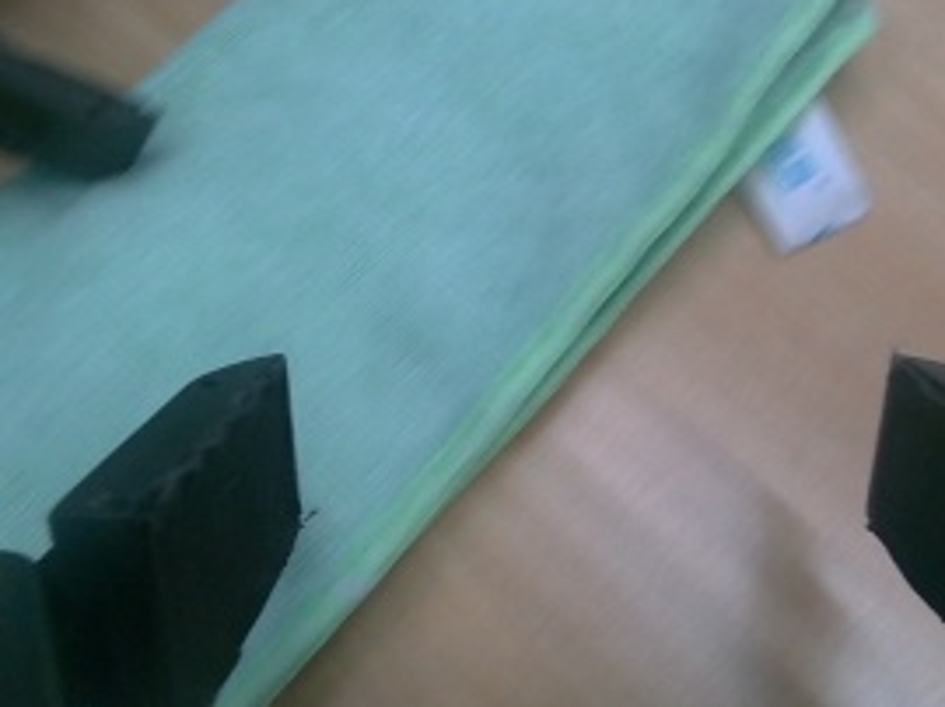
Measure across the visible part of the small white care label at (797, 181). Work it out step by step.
True size: about 2.3 cm
Endpoints: (751, 205), (848, 156)
Apparent size = sqrt((848 - 751)^2 + (205 - 156)^2) = 109 px
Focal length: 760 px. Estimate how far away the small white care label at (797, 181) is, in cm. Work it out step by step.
Depth = focal length * true size / apparent size = 760 * 2.3 / 109 = 16.0 cm
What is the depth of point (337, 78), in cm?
16.7
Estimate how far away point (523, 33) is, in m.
0.163
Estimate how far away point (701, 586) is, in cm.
12.2
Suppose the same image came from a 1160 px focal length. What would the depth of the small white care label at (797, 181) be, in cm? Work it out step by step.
Depth = focal length * true size / apparent size = 1160 * 2.3 / 109 = 24.5 cm
